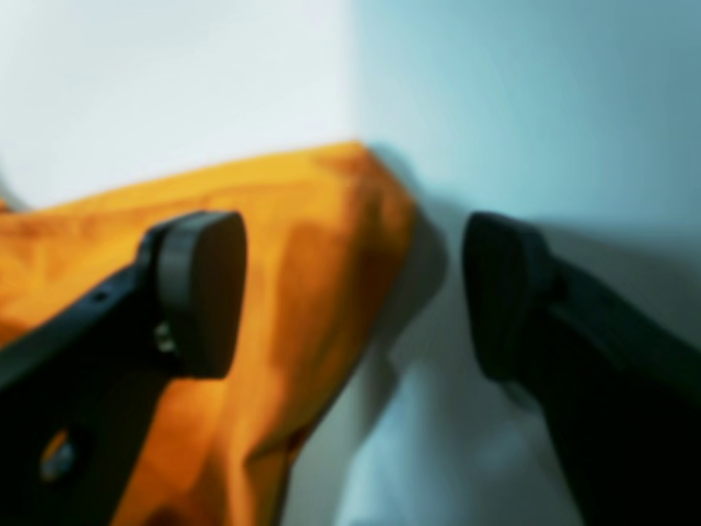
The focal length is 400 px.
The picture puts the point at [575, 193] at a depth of 11.9 centimeters.
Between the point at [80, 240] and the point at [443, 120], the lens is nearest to the point at [443, 120].
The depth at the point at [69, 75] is 24.5 centimeters.
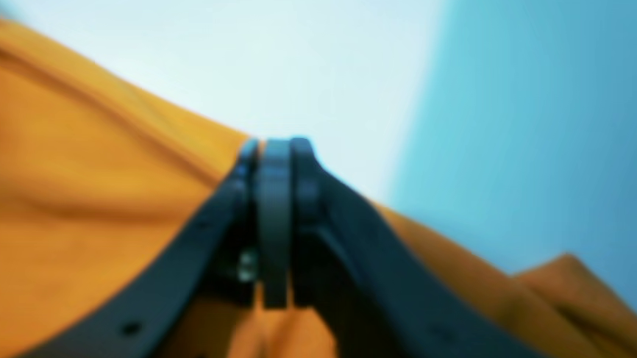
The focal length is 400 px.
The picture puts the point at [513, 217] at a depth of 16.4 centimeters.
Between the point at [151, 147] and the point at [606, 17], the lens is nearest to the point at [151, 147].
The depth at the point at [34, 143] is 14.8 centimeters.
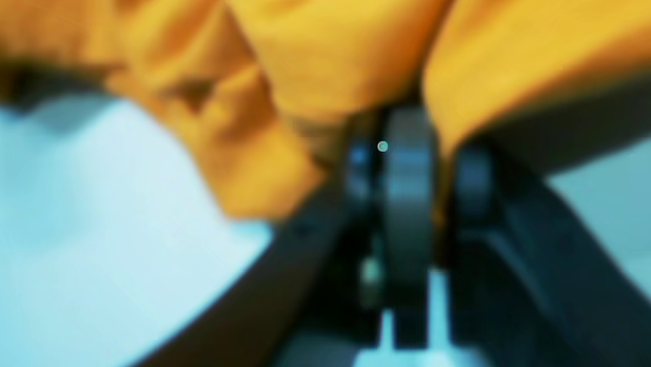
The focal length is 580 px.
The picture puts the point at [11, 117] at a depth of 21.5 centimeters.
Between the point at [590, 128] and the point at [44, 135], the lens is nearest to the point at [590, 128].
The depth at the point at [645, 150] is 10.7 centimeters.
